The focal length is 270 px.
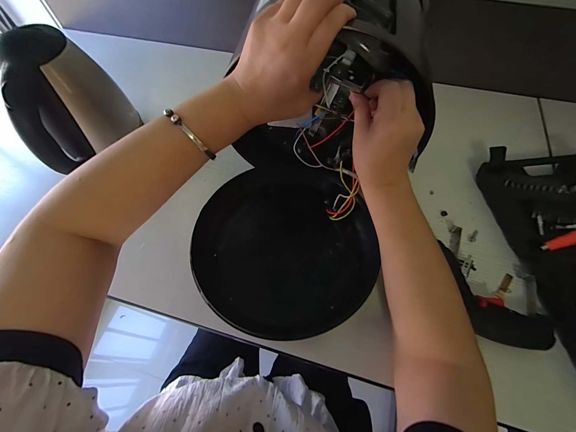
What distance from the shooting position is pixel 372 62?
27.6 cm

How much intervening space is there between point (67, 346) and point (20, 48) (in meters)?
0.387

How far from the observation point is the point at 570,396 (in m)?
0.323

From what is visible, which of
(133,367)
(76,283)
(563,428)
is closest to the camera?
(76,283)

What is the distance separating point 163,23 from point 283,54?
666 mm

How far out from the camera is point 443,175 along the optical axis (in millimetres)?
462

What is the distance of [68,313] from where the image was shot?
0.694ft

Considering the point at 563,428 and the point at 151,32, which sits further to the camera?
the point at 151,32

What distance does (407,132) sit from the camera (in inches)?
10.47

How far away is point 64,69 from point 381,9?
43.4 centimetres

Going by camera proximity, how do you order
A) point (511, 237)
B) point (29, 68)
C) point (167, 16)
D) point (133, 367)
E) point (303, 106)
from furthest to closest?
point (133, 367)
point (167, 16)
point (511, 237)
point (29, 68)
point (303, 106)

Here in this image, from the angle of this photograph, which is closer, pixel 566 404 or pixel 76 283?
pixel 76 283

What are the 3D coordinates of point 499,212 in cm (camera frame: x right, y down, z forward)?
(33.1, -0.5, 42.8)

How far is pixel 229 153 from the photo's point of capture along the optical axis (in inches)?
20.61

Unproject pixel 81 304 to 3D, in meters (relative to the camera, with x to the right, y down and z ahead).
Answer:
(-0.168, 0.072, 0.222)

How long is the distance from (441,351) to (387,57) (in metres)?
0.291

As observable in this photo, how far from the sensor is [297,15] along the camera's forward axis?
0.720 feet

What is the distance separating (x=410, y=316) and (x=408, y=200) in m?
0.126

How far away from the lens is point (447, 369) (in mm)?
258

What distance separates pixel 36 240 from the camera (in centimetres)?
22.0

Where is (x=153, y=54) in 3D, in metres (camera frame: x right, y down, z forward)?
(-0.395, -0.474, 0.804)

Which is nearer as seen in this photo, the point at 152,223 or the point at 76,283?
the point at 76,283

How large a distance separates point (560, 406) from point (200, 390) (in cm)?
41.9
